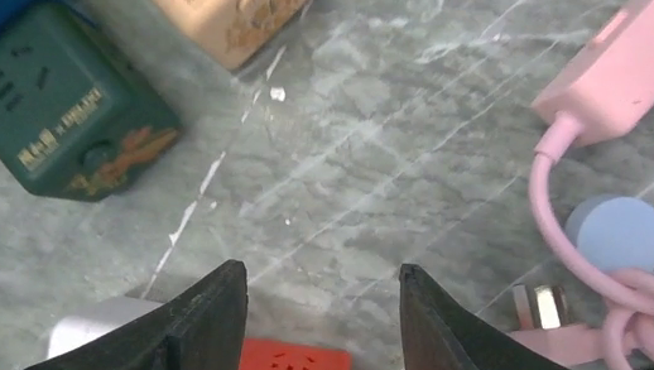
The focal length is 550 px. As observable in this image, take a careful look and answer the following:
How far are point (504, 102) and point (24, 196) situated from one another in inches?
9.29

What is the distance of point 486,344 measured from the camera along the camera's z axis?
3.41 inches

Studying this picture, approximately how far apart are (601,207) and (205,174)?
176mm

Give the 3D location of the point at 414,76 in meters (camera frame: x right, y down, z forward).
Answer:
(0.041, -0.051, 0.258)

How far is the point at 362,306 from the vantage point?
10.16 inches

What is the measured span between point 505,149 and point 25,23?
0.207 m

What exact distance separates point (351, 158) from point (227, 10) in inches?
3.47

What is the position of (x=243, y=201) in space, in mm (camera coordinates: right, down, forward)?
(-40, 8, 263)

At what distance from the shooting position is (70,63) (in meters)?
0.209

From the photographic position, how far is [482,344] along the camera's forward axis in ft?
0.284

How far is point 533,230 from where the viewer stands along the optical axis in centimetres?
25.3

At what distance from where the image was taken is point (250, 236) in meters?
0.263

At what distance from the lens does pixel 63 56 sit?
0.209 m

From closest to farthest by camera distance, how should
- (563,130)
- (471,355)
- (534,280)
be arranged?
(471,355) → (563,130) → (534,280)

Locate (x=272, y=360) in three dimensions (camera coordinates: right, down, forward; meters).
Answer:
(-0.023, 0.074, 0.229)

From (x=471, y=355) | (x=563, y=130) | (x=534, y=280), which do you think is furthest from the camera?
(x=534, y=280)

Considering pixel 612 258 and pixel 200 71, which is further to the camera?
pixel 200 71

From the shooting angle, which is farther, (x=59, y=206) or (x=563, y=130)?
(x=59, y=206)

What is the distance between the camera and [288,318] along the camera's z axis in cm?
26.1

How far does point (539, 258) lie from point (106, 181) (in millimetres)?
200

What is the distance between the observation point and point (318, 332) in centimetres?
25.9

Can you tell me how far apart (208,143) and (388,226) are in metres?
0.094

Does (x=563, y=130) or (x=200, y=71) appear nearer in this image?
(x=563, y=130)
